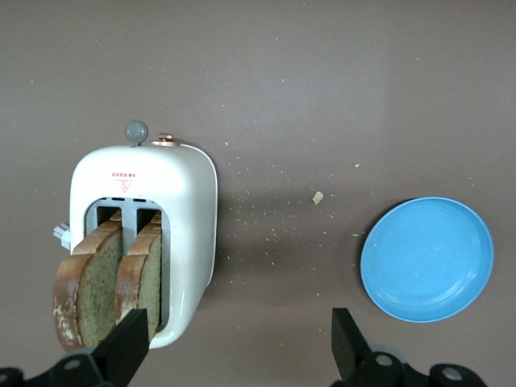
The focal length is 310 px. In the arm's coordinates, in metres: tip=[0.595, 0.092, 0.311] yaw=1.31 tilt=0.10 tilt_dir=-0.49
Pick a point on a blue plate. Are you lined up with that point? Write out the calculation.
Blue plate: at (429, 251)
Where the gripper would land: (258, 198)
Offset right in the picture ≈ 0.263 m
Offset up in the picture ≈ -0.086 m
Picture right, in the arm's axes = (cos(yaw), sin(yaw)) = (cos(1.31), sin(1.31)) = (0.258, 0.966)
Picture up, in the arm's axes = (-sin(yaw), cos(yaw)) = (-0.966, 0.258)
Move = offset right × picture right + offset up × picture up = 0.263 × (0.258, 0.966) + (-0.086) × (-0.966, 0.258) = (0.151, 0.232) m
Goal = tip + move = (0.595, 0.092) + (0.151, 0.232) = (0.746, 0.324) m
Distance to move = √(0.151² + 0.232²) = 0.277 m
Lined up (within 0.02 m)? 0.277 ≥ 0.02, so no
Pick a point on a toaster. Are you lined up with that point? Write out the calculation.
Toaster: at (139, 179)
Where the gripper would land: (258, 198)
Offset right in the picture ≈ -0.113 m
Offset up in the picture ≈ 0.053 m
Picture right, in the arm's axes = (cos(yaw), sin(yaw)) = (cos(1.31), sin(1.31)) = (0.258, 0.966)
Picture up, in the arm's axes = (-sin(yaw), cos(yaw)) = (-0.966, 0.258)
Move = offset right × picture right + offset up × picture up = -0.113 × (0.258, 0.966) + 0.053 × (-0.966, 0.258) = (-0.080, -0.095) m
Goal = tip + move = (0.595, 0.092) + (-0.080, -0.095) = (0.515, -0.003) m
Distance to move = √((-0.080)² + (-0.095)²) = 0.124 m
Lined up (within 0.02 m)? 0.124 ≥ 0.02, so no
